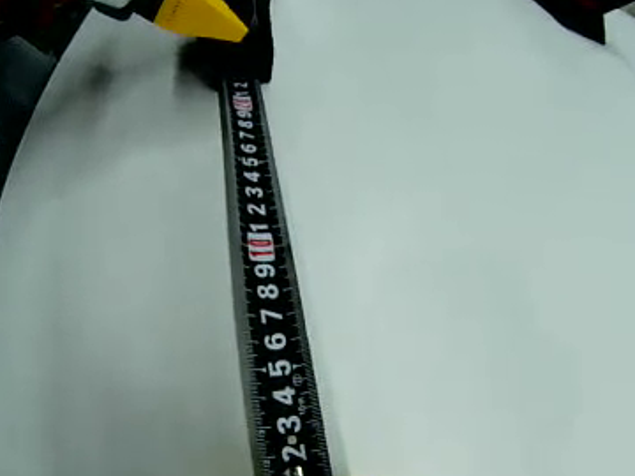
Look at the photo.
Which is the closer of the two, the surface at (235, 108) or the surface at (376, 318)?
The surface at (376, 318).

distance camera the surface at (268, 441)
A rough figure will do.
0.10 m.

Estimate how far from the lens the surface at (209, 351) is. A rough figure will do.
0.14 m.

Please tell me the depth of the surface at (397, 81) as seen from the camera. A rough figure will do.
0.22 m.

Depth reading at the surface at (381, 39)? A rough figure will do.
0.25 m.

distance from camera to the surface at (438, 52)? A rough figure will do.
0.25 m.

